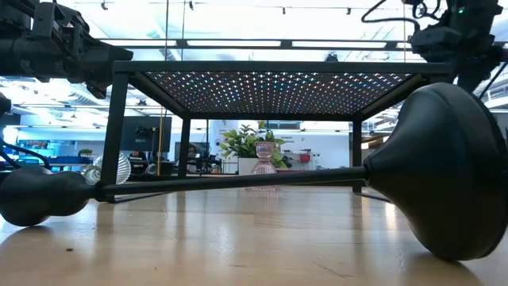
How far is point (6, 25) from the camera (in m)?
0.378
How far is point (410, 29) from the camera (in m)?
0.461
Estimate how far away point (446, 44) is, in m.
0.363
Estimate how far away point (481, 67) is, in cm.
42.7
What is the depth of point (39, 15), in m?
0.317
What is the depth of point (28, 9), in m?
0.400
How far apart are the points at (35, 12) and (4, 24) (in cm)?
10.8
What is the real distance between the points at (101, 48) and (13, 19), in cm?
12.9
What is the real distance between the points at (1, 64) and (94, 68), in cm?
11.4
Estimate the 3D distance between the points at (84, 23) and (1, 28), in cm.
10.7
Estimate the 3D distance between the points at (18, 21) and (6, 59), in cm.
6.5
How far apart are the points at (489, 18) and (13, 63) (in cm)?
70.1
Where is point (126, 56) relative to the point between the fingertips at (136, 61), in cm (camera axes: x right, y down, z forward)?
-0.3, 0.1, -2.6
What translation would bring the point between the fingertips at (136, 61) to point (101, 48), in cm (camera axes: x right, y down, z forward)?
-3.4, -0.7, -3.9
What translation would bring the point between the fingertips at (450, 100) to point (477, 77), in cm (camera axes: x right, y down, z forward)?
3.9, -3.7, -0.8
